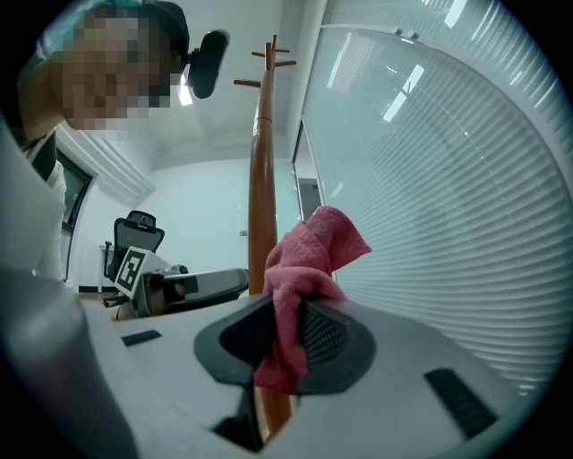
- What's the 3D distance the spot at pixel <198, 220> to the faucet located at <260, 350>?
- no faucet in view
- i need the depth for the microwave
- not in view
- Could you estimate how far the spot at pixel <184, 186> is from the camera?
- about 1.579 m
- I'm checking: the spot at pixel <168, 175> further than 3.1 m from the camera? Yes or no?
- no
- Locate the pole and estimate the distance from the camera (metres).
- <262, 178>, 0.138 m
